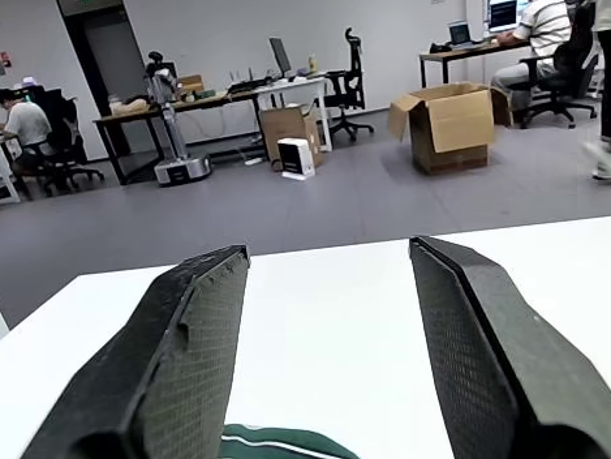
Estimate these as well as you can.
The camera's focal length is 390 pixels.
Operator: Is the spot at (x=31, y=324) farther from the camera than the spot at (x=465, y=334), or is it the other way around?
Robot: The spot at (x=31, y=324) is further away.
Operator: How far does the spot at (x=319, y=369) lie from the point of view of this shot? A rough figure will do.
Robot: Looks like 34 cm.
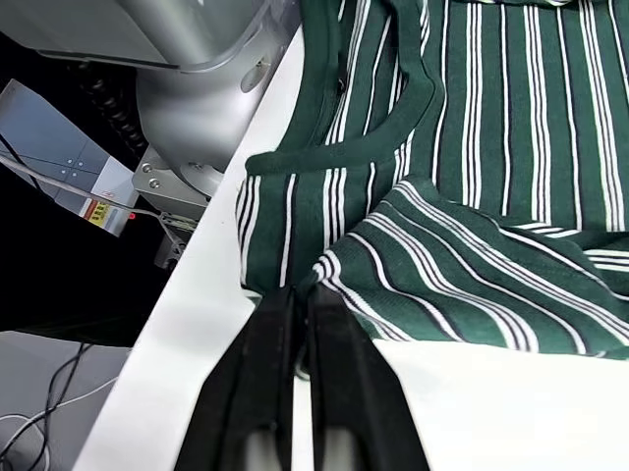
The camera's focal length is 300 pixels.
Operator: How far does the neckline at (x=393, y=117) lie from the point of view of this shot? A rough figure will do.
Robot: Looks like 16 cm.
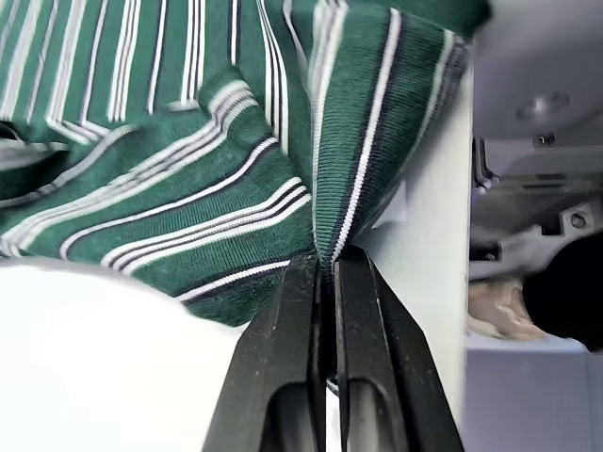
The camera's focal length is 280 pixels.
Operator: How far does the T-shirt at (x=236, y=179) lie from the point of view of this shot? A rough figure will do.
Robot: Looks like 12 cm.
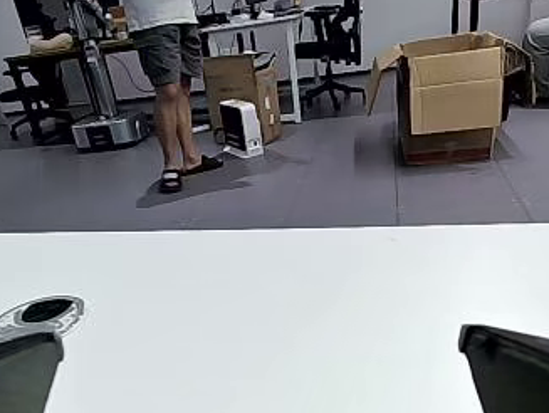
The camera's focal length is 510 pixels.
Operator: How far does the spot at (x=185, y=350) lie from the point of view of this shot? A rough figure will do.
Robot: Looks like 26 cm.
